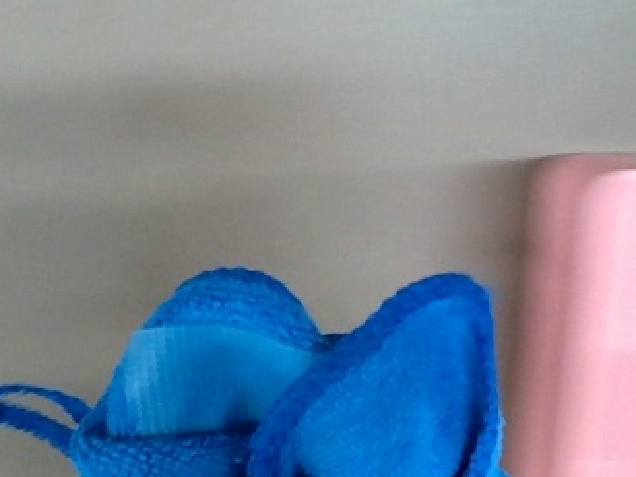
[request] Measure how much further back the spot at column 541, row 45 is relative to the spot at column 404, row 464. In centimeters, please.
[reply] 19.2 centimeters
[request] What's the z-distance of the spot at column 326, row 363 from the camera? In centimeters, please.
[reply] 13.9 centimeters
[request] Between the spot at column 278, row 41 and the spot at column 28, row 470, how much farther out is the latter? In centimeters, please.
[reply] 5.7 centimeters
[request] Of the spot at column 441, row 318 and the spot at column 572, row 445, which lies nearer to the camera?
[reply] The spot at column 441, row 318
[request] Estimate the real-world distance between the spot at column 326, row 363 and the spot at column 278, row 41. In centimeters, please.
[reply] 23.0 centimeters
[request] What is the Euclidean distance between the spot at column 572, row 445 and the spot at column 28, row 470? In centimeters, please.
[reply] 29.1 centimeters
